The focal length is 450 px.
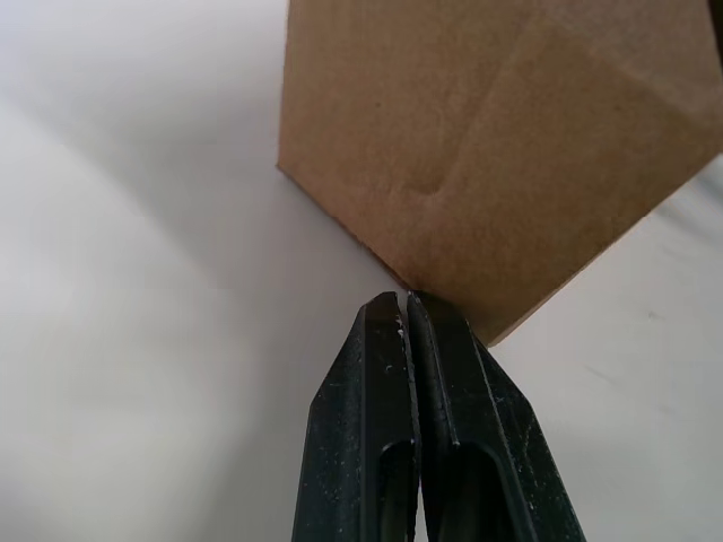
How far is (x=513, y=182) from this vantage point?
0.066 m

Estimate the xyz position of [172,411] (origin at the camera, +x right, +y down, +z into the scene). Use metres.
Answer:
(-0.037, 0.028, 0.087)

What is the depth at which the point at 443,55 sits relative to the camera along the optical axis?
64 millimetres

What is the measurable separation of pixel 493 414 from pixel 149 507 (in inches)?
2.48

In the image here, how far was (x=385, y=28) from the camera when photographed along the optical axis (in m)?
0.068

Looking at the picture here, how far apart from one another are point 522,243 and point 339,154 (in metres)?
0.042

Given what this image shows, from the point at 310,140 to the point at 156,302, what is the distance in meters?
0.049

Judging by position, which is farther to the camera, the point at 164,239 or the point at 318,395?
the point at 164,239

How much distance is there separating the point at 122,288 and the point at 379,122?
0.066m

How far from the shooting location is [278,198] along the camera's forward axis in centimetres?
11.6

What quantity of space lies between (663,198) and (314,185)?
0.239 ft

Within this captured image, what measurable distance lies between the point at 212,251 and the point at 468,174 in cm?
6.4

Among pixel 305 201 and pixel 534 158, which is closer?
pixel 534 158

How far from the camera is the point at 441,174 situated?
75 mm

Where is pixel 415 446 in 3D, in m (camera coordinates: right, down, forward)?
(0.007, 0.023, 0.058)

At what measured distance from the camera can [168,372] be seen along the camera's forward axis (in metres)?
0.091

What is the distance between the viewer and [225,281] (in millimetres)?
102

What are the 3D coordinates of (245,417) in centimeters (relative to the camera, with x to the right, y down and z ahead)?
(-2.3, 2.9, 8.8)

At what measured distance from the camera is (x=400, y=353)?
0.070 metres

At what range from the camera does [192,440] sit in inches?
3.35

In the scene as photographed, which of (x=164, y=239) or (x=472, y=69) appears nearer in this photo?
(x=472, y=69)
